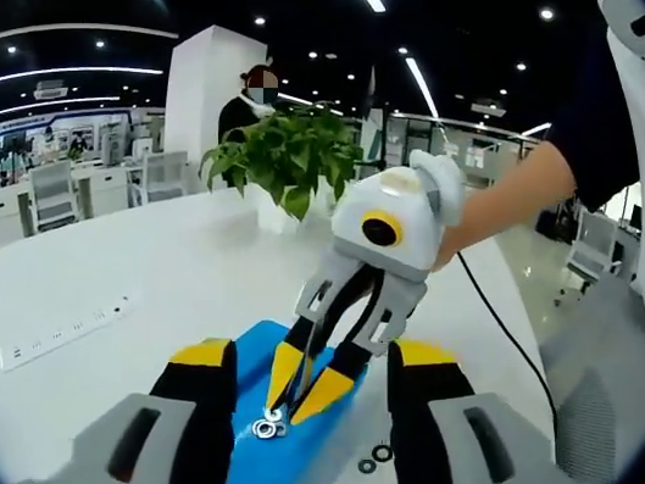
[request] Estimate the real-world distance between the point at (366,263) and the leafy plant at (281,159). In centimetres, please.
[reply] 40
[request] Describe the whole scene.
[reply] A hand-held gripper with yellow-tipped jaws is working over a blue mat on a white table, where some small metal rings lie. A leafy green plant in a white pot and a white power strip are also on the table. Behind it is an office with chairs, desks and a person in dark clothing, under a black ceiling with bright lights.
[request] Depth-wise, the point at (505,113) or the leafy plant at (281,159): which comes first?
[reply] leafy plant at (281,159)
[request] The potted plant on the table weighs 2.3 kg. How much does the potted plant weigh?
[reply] The potted plant weighs 2.3 kg.
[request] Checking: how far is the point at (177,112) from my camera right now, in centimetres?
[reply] 278
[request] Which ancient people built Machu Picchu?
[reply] The Inca
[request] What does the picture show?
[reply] A person's arm guides a white and grey gripper with yellow tips over small metal rings on a blue mat in an office.
